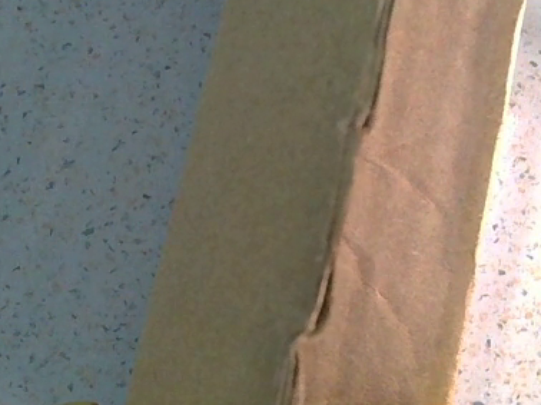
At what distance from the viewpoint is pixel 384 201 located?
92 mm

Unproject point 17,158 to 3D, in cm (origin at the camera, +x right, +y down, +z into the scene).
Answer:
(-11.1, -1.9, 24.1)

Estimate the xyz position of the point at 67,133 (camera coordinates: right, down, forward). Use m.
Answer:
(-0.090, -0.030, 0.246)

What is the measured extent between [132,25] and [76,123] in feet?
0.17

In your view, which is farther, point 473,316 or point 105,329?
point 473,316

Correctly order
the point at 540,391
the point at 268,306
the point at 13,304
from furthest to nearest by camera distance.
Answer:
1. the point at 540,391
2. the point at 13,304
3. the point at 268,306

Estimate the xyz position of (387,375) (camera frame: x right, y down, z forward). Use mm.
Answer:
(19, 28, 89)

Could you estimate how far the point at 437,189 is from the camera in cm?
9.7

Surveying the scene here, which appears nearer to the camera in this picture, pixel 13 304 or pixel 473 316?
pixel 13 304

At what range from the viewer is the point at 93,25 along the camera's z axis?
254 mm

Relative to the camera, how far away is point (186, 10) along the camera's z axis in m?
0.26

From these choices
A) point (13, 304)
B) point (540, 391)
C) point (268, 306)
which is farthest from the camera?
point (540, 391)

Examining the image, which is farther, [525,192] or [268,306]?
[525,192]

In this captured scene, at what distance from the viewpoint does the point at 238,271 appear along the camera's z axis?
0.09 m

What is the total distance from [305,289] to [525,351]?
216mm

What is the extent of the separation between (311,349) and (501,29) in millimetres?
70

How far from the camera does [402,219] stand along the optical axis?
0.09m

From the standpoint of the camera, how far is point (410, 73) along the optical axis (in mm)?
98

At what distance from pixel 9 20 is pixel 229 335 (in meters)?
0.22

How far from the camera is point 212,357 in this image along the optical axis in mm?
87

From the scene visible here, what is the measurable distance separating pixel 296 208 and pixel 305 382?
0.088 ft

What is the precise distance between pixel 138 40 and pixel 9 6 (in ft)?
0.20

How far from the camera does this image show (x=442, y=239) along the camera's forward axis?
0.318 feet
